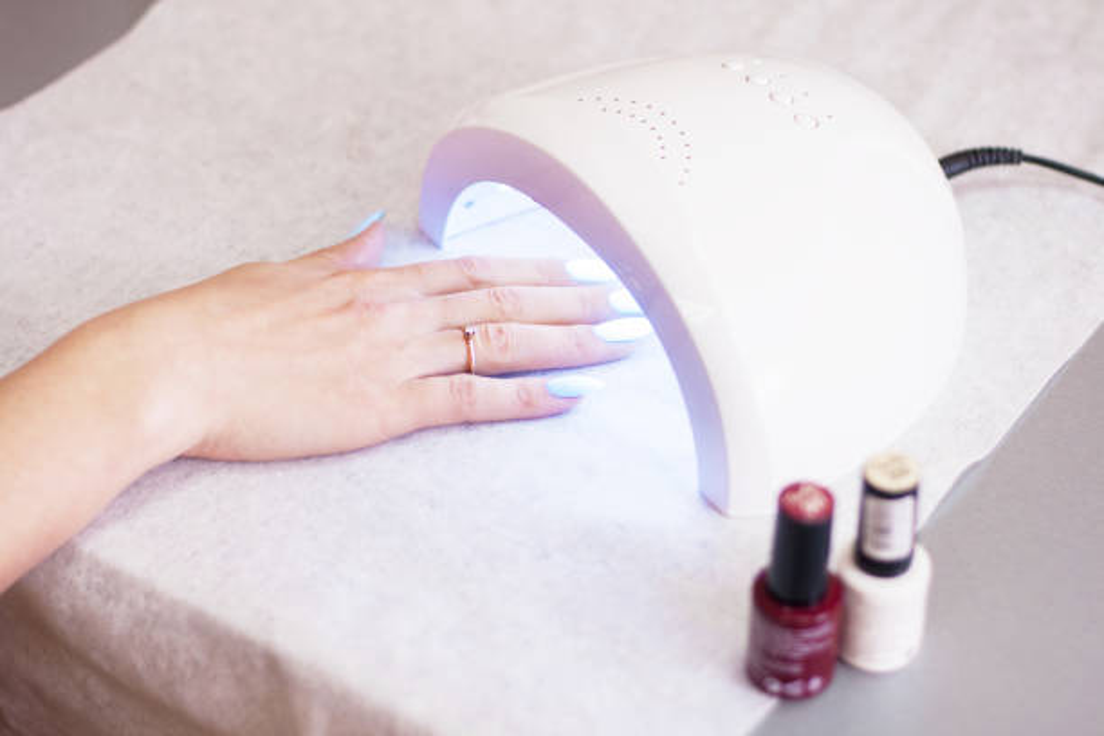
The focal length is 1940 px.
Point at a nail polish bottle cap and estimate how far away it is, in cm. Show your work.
Pixel: (801, 545)
Edges: (794, 605), (807, 484)
Apparent size = sqrt((807 - 794)^2 + (605 - 484)^2) = 122 px
Actual size: about 3.8 cm
Depth = focal length * actual size / apparent size = 1940 * 3.8 / 122 = 60.4 cm
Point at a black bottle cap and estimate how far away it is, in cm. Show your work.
Pixel: (888, 515)
Edges: (883, 576), (893, 453)
Apparent size = sqrt((893 - 883)^2 + (576 - 453)^2) = 123 px
Actual size: about 3.9 cm
Depth = focal length * actual size / apparent size = 1940 * 3.9 / 123 = 61.5 cm
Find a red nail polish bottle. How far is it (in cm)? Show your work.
Pixel: (796, 599)
Edges: (787, 699), (807, 484)
Apparent size = sqrt((807 - 787)^2 + (699 - 484)^2) = 216 px
Actual size: about 6.8 cm
Depth = focal length * actual size / apparent size = 1940 * 6.8 / 216 = 61.1 cm
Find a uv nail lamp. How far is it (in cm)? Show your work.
Pixel: (745, 246)
Edges: (524, 89), (935, 392)
Apparent size = sqrt((935 - 524)^2 + (392 - 89)^2) = 511 px
Actual size: about 18.8 cm
Depth = focal length * actual size / apparent size = 1940 * 18.8 / 511 = 71.4 cm
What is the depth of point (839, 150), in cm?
73.4
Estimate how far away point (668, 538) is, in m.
0.70
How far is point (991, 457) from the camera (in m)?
0.73
